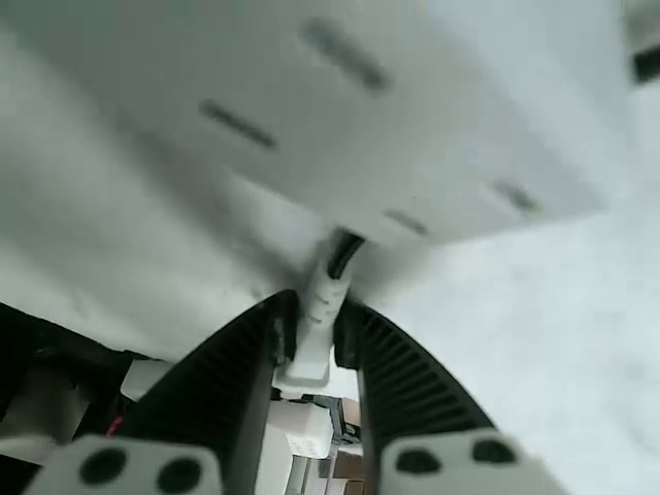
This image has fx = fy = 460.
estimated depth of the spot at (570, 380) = 12.9 cm.
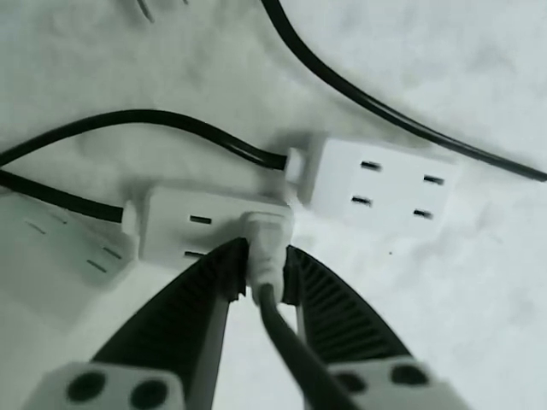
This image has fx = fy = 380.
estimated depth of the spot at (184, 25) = 12.7 cm.
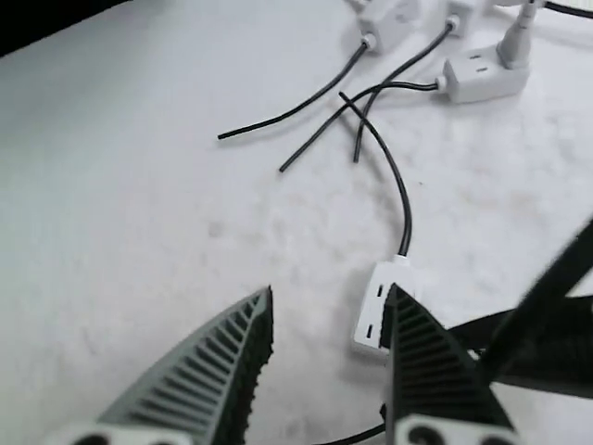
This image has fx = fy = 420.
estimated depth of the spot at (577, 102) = 26.7 cm.
